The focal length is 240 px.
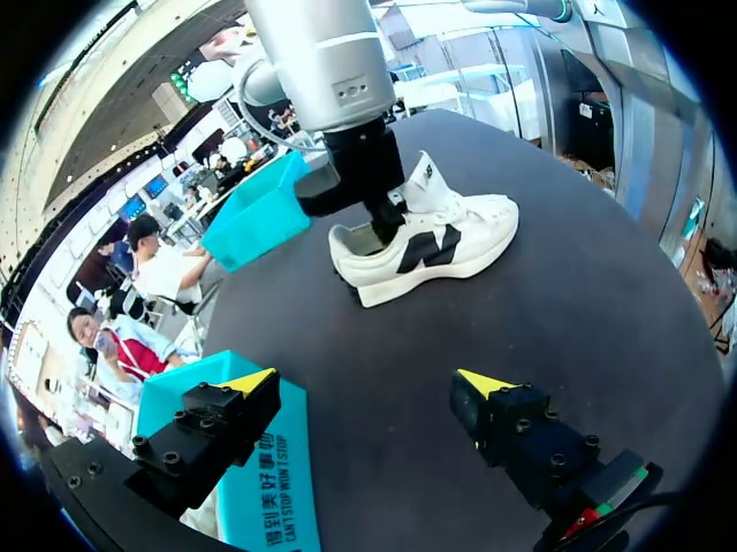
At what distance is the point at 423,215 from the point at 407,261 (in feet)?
0.206

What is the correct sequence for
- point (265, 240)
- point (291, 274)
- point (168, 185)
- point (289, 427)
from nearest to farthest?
point (289, 427) < point (291, 274) < point (265, 240) < point (168, 185)

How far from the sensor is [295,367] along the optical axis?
355 mm

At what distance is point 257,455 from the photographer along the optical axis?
18.2cm

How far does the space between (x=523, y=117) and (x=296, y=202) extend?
2.046 m

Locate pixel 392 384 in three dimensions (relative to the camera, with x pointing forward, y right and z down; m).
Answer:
(0.279, 0.032, 0.126)

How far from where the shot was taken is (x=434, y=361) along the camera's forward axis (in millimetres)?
275

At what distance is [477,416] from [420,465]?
0.195 meters

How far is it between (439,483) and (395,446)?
0.225ft

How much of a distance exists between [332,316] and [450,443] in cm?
25.9

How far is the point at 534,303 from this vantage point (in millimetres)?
258

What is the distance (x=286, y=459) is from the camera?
214 mm

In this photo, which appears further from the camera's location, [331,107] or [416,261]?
[416,261]

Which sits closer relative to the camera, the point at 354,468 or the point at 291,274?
the point at 354,468

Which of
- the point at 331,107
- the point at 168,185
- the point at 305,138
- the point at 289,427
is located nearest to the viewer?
the point at 331,107

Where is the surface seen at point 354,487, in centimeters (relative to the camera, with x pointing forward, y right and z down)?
(20.9, -1.4, 23.9)

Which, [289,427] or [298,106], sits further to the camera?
[289,427]

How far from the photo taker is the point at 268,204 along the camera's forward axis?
53.0 centimetres

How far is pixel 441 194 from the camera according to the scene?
27.5cm

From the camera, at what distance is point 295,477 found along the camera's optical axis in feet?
0.681

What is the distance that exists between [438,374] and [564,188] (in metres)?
0.434

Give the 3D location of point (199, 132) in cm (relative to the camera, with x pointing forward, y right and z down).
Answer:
(442.9, -443.0, -397.4)

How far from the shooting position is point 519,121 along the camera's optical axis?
1.393 meters
